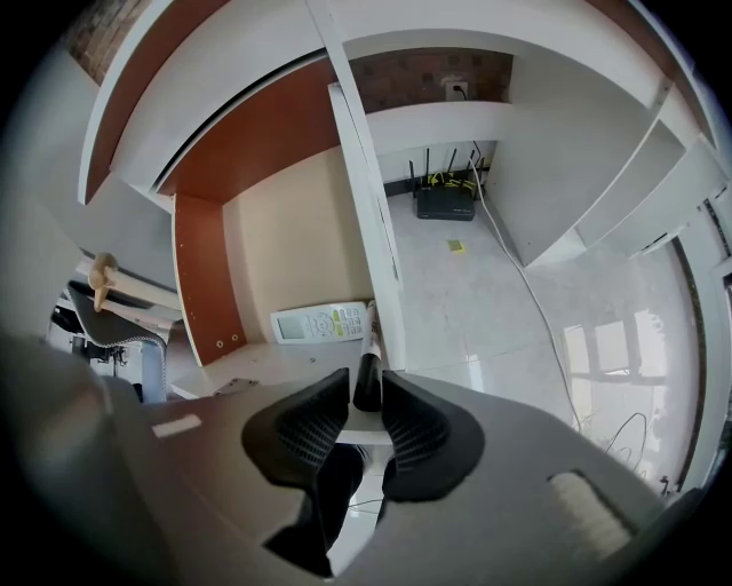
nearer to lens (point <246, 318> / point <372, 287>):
Point <372, 287>.
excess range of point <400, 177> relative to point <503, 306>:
15.5 cm.
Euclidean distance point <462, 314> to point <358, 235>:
49.4 cm.
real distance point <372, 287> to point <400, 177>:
65.7 cm.
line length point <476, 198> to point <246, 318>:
90.8 cm.
